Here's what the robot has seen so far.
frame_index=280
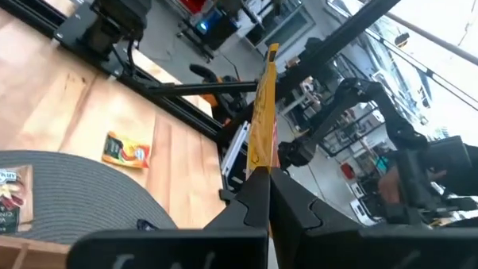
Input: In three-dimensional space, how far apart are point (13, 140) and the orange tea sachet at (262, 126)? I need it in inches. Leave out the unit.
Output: 13.8
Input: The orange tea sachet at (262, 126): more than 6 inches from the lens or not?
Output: no
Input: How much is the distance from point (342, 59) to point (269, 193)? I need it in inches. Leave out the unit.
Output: 221.4
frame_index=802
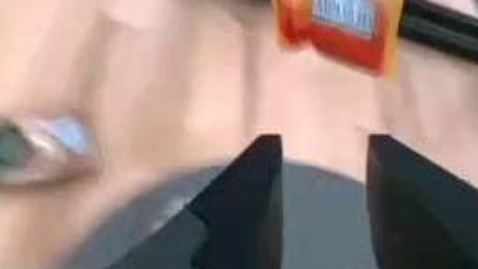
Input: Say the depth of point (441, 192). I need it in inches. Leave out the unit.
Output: 3.1
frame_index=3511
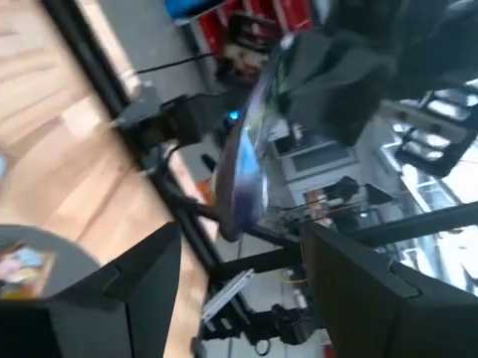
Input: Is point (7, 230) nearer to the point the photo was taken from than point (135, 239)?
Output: yes
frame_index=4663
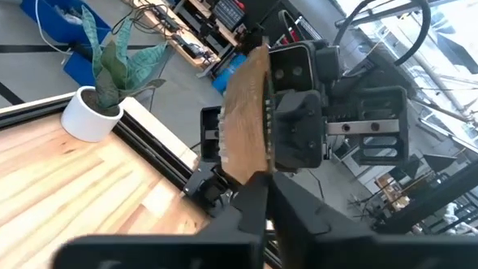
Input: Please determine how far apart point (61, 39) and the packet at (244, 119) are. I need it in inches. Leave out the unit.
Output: 105.0
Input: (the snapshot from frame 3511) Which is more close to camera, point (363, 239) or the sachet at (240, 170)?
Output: sachet at (240, 170)
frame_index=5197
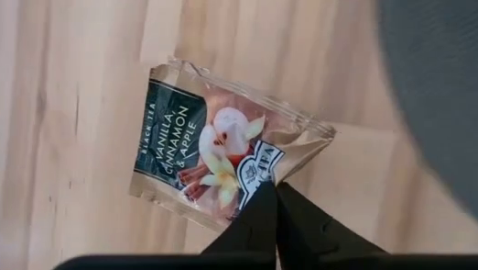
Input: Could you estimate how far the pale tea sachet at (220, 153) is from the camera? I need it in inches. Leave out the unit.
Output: 4.5
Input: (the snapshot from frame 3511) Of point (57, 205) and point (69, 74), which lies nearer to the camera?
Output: point (57, 205)
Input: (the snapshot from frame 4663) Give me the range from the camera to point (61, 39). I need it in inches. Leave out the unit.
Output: 86.6
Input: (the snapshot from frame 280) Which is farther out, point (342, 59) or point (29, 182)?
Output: point (342, 59)
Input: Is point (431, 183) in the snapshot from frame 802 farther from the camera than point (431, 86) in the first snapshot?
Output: no
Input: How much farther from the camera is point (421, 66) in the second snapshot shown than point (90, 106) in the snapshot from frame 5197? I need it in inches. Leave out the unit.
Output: 17.8
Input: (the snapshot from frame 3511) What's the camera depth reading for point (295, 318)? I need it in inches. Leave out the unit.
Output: 33.8
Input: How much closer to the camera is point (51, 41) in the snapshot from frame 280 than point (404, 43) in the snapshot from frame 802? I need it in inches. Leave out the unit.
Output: 7.7
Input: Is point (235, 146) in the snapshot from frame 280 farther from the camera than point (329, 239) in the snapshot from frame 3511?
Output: yes
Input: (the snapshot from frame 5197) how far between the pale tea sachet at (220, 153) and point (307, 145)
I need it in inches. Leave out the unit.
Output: 1.3
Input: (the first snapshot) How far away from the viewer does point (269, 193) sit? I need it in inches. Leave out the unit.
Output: 3.3
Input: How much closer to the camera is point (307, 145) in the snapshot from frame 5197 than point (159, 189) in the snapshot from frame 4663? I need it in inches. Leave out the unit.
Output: 19.7
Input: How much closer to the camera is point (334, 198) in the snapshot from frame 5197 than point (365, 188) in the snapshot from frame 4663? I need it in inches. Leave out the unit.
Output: 202.1
